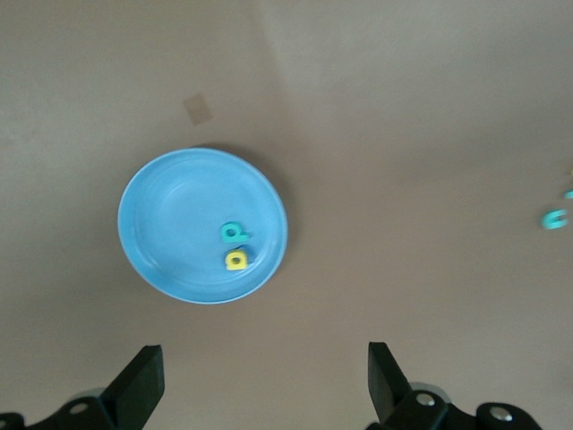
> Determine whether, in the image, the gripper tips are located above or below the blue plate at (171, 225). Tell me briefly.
The gripper tips appear below the blue plate at (171, 225) in the image.
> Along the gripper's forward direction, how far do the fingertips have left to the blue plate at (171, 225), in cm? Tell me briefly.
26.2 cm along the approach axis.
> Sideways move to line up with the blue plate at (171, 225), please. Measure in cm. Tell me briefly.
Roughly 13.4 cm left.
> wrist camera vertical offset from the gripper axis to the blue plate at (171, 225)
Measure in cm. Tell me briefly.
3.2 cm up in the wrist view.
